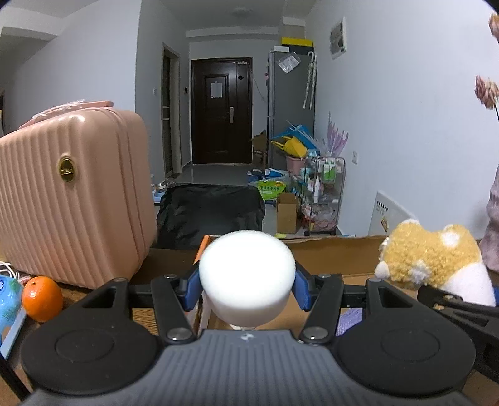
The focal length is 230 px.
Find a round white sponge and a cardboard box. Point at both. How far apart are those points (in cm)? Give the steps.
Round white sponge: at (246, 269), depth ≈ 11.9 cm
Cardboard box: at (288, 205), depth ≈ 190.6 cm
Difference in the image plane ≈ 33.7 cm
Depth difference = 190.6 - 11.9 = 178.7 cm
Total distance = sqrt(difference in the image plane^2 + depth difference^2) = sqrt(33.7^2 + 178.7^2) = 181.8 cm
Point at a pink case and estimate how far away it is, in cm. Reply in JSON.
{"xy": [78, 221], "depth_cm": 20.8}
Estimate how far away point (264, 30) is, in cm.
328.8
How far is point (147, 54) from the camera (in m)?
2.091
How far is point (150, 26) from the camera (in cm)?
197.2
